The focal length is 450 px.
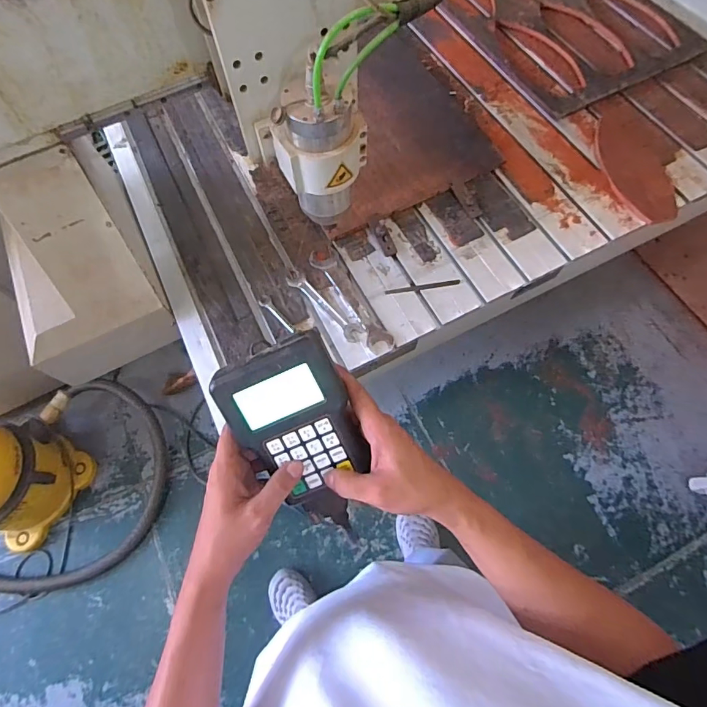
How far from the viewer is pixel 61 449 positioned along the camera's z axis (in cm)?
139.6

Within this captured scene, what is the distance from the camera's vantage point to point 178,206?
38.38 inches

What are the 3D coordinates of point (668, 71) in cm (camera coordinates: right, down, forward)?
(76.4, -69.3, 108.6)

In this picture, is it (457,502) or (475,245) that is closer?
(457,502)

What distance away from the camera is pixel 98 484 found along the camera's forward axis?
150.2 cm

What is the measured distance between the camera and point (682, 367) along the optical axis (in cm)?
162.0

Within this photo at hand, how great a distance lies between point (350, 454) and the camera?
422mm

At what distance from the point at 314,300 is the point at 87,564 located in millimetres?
1190

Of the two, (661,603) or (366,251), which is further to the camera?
(661,603)

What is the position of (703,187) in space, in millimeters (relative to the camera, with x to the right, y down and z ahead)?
(728, -355, 961)

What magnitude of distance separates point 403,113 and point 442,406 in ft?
3.11

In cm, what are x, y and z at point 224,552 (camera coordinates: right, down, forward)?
(-10.9, 16.2, 39.1)

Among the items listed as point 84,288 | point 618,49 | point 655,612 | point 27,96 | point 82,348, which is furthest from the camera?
point 655,612

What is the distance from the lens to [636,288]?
166.7cm

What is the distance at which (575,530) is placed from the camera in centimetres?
146.0

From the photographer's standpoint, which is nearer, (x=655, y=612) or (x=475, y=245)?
(x=475, y=245)

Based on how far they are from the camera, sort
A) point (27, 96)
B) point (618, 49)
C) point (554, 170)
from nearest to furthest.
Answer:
1. point (27, 96)
2. point (554, 170)
3. point (618, 49)

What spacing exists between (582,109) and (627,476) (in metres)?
1.09

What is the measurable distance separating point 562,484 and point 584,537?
15.0 cm

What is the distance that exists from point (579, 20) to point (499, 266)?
801 mm

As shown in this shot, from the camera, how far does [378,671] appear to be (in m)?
0.35

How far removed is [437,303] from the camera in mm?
888

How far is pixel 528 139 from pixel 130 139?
0.95 metres
